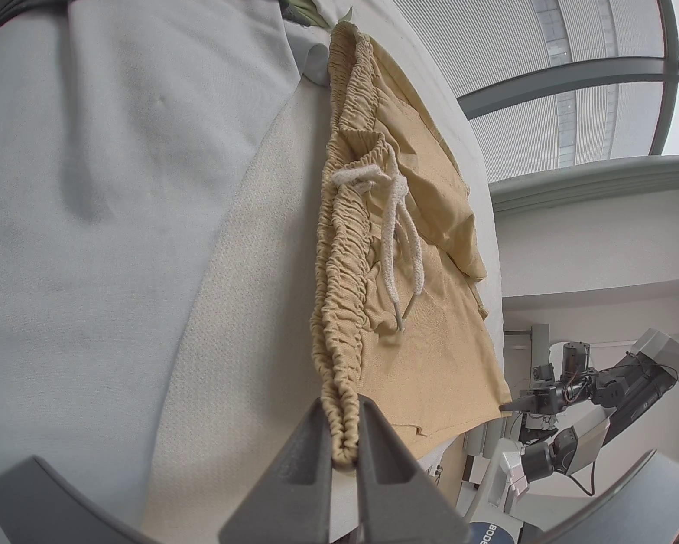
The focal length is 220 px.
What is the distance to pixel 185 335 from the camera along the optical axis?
7.8 centimetres

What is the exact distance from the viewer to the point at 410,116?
0.253 meters

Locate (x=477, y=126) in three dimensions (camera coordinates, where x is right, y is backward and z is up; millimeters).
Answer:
(912, -1191, 975)

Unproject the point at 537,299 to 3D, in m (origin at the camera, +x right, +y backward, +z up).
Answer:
(1.768, -1.588, -0.234)

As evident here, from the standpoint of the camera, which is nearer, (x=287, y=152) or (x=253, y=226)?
(x=253, y=226)

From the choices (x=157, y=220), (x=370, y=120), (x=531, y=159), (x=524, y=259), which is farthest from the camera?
(x=524, y=259)

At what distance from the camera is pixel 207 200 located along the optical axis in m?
0.085

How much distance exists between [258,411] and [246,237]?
0.281ft

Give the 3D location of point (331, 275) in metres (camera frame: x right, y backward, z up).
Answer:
(-0.004, -0.099, -0.001)

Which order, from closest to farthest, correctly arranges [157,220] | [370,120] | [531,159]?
[157,220], [370,120], [531,159]

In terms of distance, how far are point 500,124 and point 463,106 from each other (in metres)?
0.306

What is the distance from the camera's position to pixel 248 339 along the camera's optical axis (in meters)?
0.098

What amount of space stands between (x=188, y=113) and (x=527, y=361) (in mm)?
2839

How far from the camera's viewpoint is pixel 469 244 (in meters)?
0.303

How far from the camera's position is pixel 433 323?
235 mm

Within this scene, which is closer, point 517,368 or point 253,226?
point 253,226

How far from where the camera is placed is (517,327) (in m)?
2.001

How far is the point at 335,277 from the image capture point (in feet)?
0.324

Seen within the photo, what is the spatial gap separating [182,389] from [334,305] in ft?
0.243

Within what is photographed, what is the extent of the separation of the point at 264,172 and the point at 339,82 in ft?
0.375

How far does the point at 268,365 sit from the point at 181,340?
0.043m

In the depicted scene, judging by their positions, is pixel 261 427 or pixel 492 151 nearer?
pixel 261 427

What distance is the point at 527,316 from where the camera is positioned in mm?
1916
